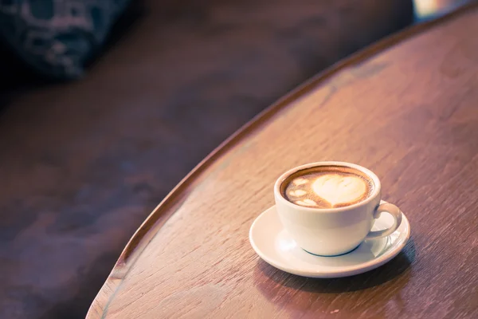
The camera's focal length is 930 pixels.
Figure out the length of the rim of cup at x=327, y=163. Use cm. 10.2 centimetres.
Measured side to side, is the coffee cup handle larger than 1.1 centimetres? Yes.
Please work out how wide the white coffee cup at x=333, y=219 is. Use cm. 11.2 centimetres.
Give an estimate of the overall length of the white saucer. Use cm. 13.9 centimetres.
